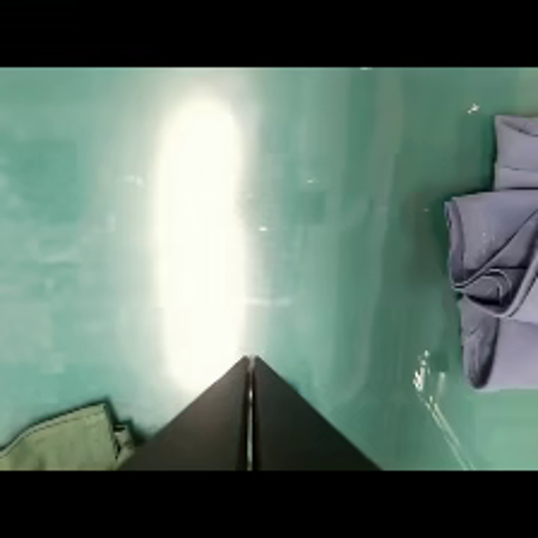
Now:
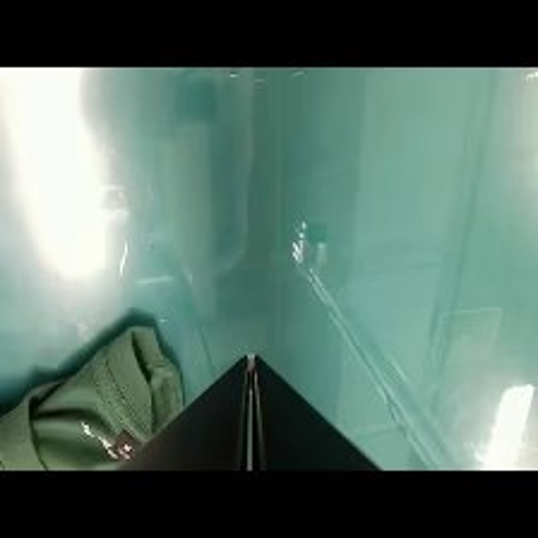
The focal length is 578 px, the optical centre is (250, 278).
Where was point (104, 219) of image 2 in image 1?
[270, 301]
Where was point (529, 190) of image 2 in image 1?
out of view
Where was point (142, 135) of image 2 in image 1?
[308, 241]
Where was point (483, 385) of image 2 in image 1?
out of view
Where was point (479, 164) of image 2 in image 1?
out of view
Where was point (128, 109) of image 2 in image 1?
[300, 222]
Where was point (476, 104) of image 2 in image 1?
out of view
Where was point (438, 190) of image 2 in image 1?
out of view
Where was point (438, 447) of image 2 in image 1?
out of view
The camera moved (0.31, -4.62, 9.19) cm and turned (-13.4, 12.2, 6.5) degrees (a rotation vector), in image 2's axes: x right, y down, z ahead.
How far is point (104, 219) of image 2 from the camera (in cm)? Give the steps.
In image 1: (270, 301)
Lens distortion: small
With the camera's turn undone = (270, 301) rotated by (13.4, -12.2, -6.5) degrees = (139, 168)
Parallax in y = 168 − 219 = -51 px
Pixels from centre = 168 − 278 = -110 px
Depth = (focal length × move down − pixels from centre × move ahead) / parallax = (578 × (-4.62) − (-110) × 9.19) / (-51) = (-2670.36 − (-1010.9)) / (-51) = -1659.46 / (-51) = 32.5 cm
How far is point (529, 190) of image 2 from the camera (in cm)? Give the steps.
In image 1: out of view, so can't triangulate
Depth ≈ 36.5 cm
